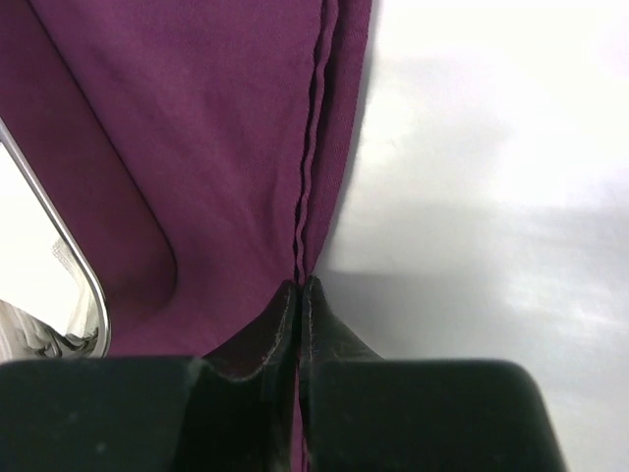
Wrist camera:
Input: Can you tell me whether pixel column 510, row 402 or pixel column 357, row 37 is closer to the camera?
Output: pixel column 510, row 402
Input: Can you tell me whether pixel column 34, row 206 or pixel column 567, row 82 is closer to the camera?
Output: pixel column 567, row 82
Input: Can you tell me whether pixel column 378, row 175 or pixel column 525, row 386 is closer to the camera?
Output: pixel column 525, row 386
Input: what is distance of pixel column 242, row 270 to the camera
I need it in centimeters.
Output: approx. 16.0 centimetres
Input: Not the pixel distance, the real one: how far is pixel column 357, row 37 from pixel column 378, row 175 (centimeters)?
Output: approx. 4.3 centimetres
